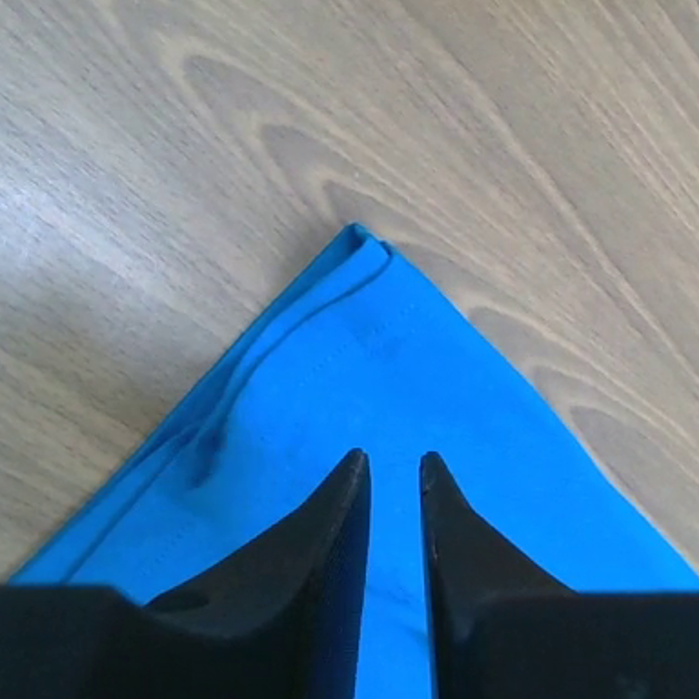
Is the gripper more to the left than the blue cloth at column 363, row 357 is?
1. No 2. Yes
1.
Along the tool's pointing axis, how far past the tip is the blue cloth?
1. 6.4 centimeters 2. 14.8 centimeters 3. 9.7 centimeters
1.
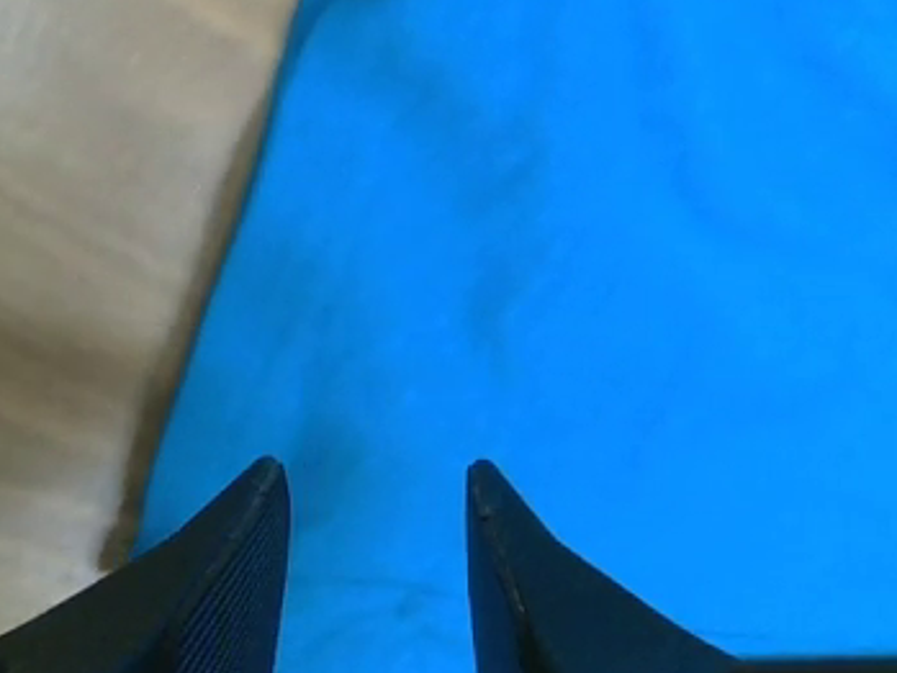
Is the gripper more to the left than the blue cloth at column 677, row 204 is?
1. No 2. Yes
2.
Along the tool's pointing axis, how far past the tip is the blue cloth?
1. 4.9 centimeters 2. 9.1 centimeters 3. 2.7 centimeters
2.
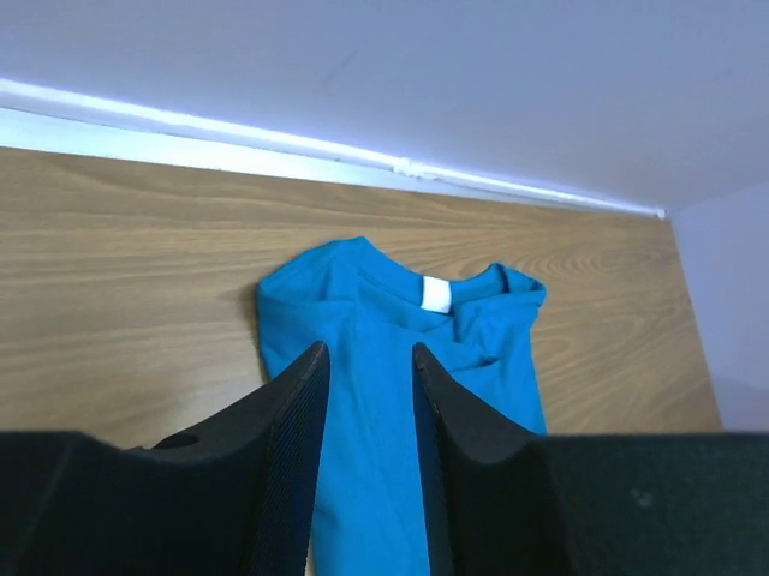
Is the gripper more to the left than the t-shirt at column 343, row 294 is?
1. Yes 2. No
2.
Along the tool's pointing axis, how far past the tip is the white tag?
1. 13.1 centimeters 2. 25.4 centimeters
1.
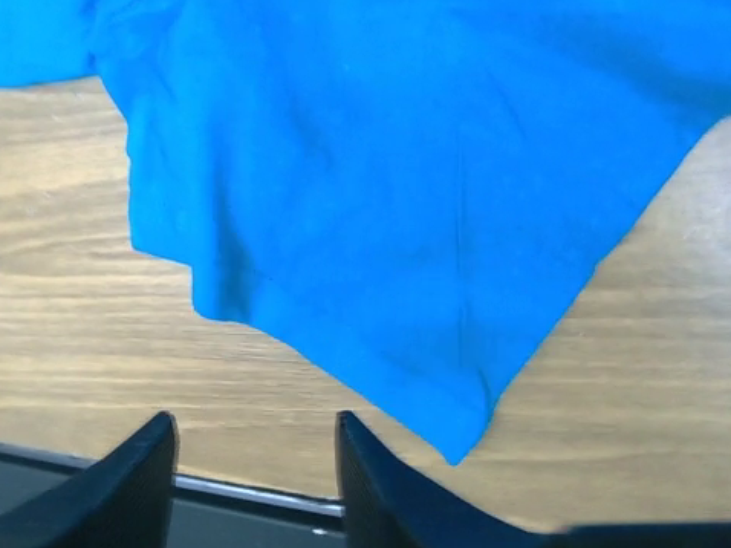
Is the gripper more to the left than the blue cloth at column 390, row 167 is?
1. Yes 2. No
1.
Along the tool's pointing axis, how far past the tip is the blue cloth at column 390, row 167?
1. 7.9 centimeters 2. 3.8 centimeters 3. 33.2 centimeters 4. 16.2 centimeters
1.
